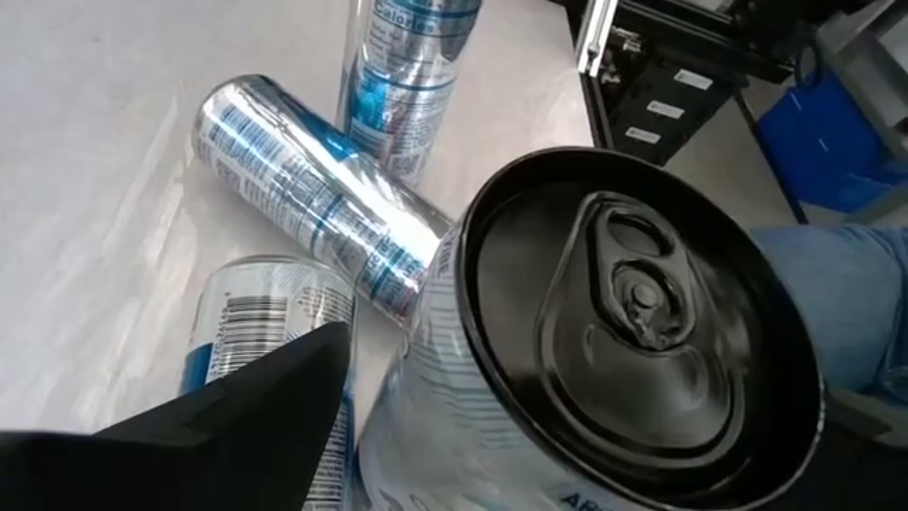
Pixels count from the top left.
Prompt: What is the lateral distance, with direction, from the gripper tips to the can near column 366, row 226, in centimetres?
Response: 4.7 centimetres to the left

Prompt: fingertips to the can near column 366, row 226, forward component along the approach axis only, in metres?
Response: ~0.083 metres

